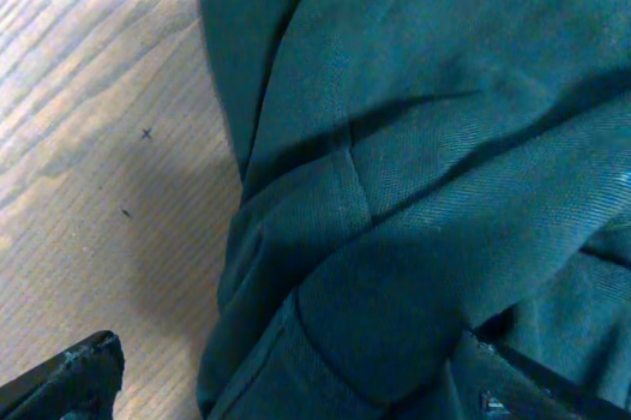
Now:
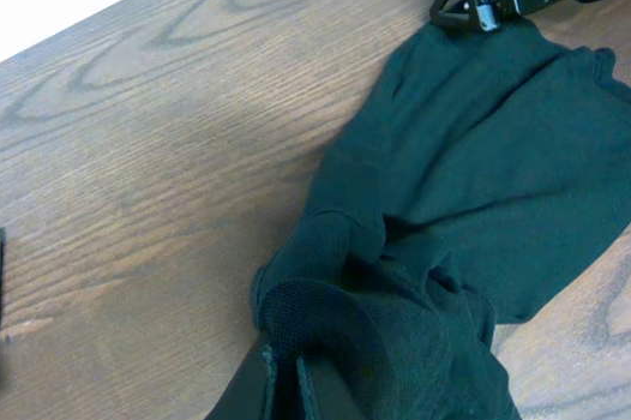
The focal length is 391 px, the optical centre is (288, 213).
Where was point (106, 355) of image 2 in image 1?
out of view
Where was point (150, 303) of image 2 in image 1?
out of view
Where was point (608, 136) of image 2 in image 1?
out of view
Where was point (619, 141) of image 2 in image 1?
out of view
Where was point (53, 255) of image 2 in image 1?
out of view
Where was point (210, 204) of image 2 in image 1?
out of view
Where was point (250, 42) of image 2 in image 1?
out of view
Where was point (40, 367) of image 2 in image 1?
out of view
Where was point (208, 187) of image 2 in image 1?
out of view
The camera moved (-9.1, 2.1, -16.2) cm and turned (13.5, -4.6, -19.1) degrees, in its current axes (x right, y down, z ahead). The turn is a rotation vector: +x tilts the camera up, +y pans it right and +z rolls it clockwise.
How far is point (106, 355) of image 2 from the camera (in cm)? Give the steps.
Same point in image 1: out of view, so can't triangulate
Estimated depth ≈ 32.6 cm
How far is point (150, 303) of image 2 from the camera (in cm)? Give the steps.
Same point in image 1: out of view, so can't triangulate
Estimated depth ≈ 33.7 cm
